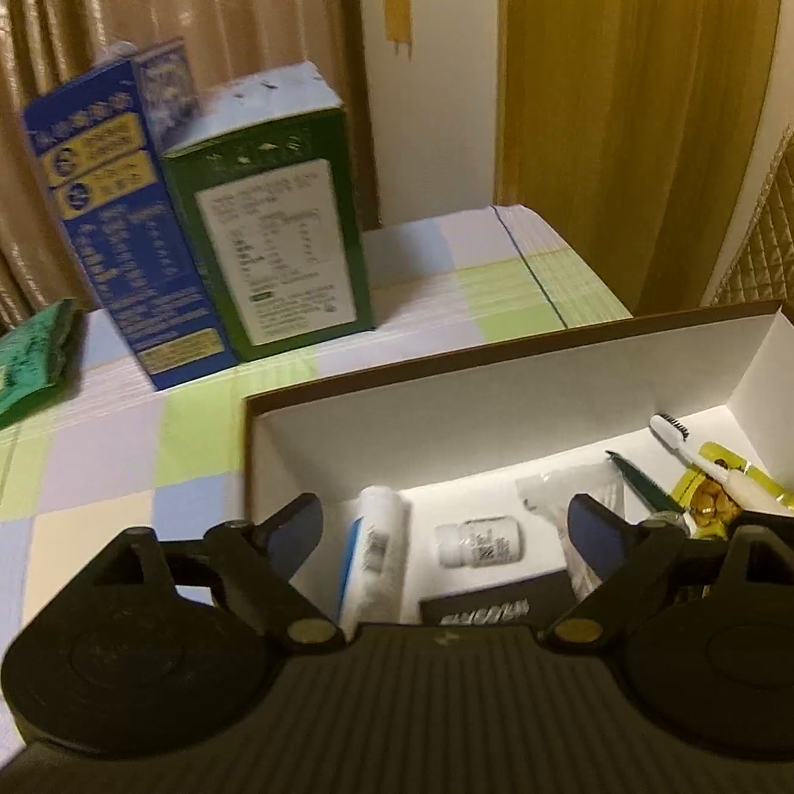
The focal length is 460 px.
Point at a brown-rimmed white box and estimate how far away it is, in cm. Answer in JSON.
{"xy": [510, 397], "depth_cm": 24.6}
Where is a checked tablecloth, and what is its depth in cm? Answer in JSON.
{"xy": [113, 440], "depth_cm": 32.1}
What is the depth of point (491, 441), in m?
0.273
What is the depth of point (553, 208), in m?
0.563
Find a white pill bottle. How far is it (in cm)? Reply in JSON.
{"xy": [480, 540], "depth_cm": 25.3}
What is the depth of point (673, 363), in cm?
26.3
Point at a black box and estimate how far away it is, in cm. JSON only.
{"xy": [492, 604], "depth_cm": 20.5}
